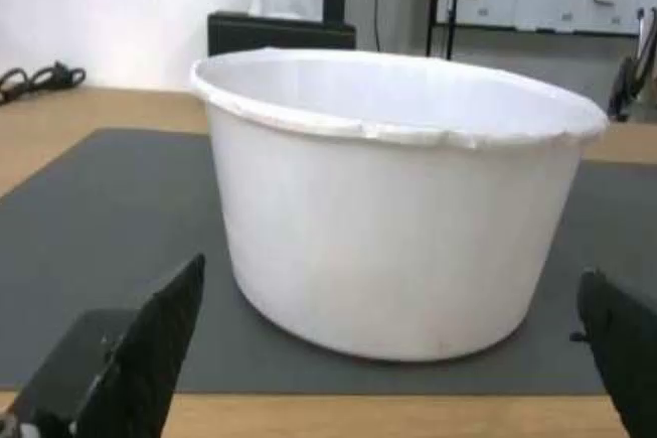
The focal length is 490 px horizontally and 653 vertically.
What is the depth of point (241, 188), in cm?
23.4
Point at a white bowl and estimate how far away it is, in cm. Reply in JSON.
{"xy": [393, 187], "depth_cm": 20.9}
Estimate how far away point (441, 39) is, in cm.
278.7
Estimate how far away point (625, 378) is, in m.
0.109
